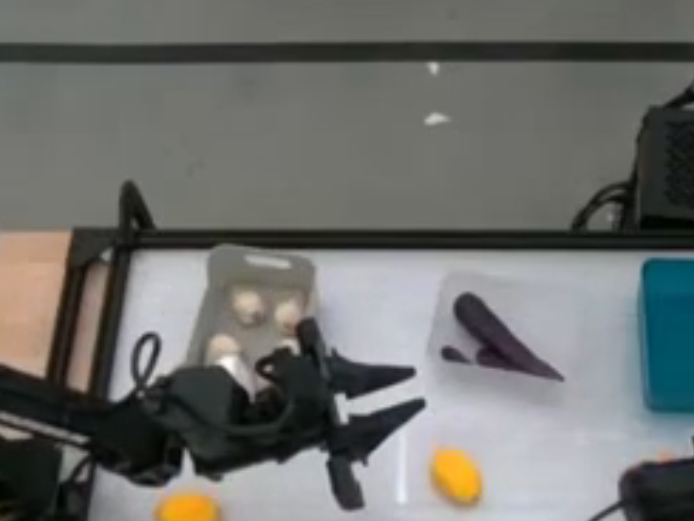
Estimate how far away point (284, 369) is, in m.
0.761
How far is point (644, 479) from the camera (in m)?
0.758
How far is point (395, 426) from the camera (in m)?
0.825
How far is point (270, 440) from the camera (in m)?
0.797
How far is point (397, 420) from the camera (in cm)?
81.9
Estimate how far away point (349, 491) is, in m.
0.766
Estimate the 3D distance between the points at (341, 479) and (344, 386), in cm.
11.1
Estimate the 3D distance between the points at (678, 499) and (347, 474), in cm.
28.2
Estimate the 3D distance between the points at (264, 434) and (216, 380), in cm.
7.9
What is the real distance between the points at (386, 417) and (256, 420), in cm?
11.6
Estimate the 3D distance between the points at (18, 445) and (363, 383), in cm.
35.5
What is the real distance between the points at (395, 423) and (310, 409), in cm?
9.0
